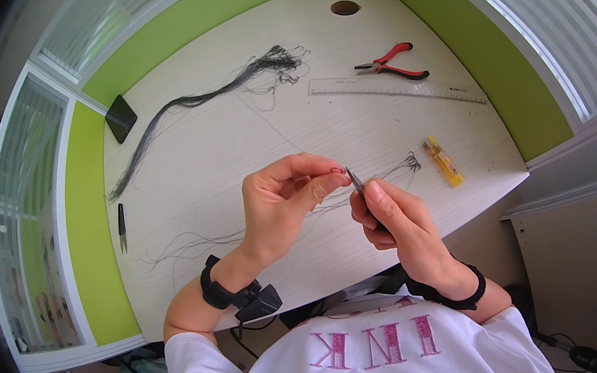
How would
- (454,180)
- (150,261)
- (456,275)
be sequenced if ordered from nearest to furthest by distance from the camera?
(456,275) → (454,180) → (150,261)

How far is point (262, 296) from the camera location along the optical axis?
0.833ft

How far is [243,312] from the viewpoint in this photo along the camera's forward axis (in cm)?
26.7

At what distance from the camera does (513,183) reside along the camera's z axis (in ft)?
0.852

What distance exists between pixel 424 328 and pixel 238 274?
0.656 ft

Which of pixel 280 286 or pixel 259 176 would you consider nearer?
pixel 259 176

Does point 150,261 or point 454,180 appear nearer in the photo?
point 454,180

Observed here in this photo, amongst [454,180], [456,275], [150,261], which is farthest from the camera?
[150,261]

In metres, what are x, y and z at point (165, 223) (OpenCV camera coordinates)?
(-0.237, 0.065, 0.367)

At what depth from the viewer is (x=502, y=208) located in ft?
2.886

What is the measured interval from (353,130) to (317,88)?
95mm

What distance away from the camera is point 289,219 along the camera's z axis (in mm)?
191

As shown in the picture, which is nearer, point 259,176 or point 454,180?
point 259,176

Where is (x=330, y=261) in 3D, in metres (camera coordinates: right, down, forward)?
(0.041, 0.099, 0.301)

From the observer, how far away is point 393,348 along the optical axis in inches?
7.11

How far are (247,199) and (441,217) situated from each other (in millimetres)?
253

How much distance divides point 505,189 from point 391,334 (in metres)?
0.278

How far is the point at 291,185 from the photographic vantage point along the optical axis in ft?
0.746

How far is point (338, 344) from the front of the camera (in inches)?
8.23

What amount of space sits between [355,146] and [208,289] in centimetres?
26.6

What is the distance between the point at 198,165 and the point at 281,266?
211 mm

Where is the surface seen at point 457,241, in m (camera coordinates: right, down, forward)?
(0.760, 0.273, 0.935)

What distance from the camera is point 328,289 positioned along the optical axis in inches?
11.53
